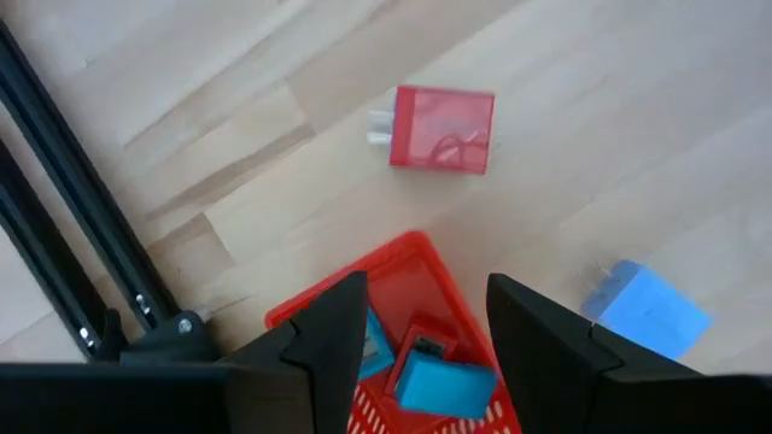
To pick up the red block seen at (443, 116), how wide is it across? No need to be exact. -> 5 cm
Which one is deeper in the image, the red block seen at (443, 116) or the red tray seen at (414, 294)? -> the red tray
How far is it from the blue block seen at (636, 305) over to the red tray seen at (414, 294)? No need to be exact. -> 14 cm
